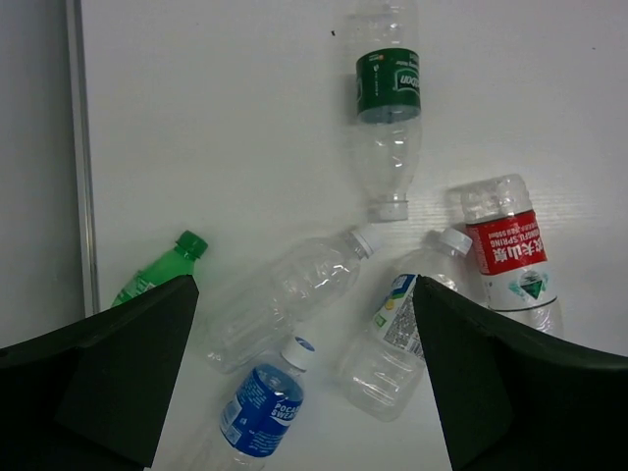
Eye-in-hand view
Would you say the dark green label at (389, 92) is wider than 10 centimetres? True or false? false
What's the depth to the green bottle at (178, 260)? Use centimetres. 40.0 centimetres
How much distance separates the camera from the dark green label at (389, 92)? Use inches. 14.2 inches
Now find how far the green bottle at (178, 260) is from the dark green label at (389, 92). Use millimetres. 269 millimetres
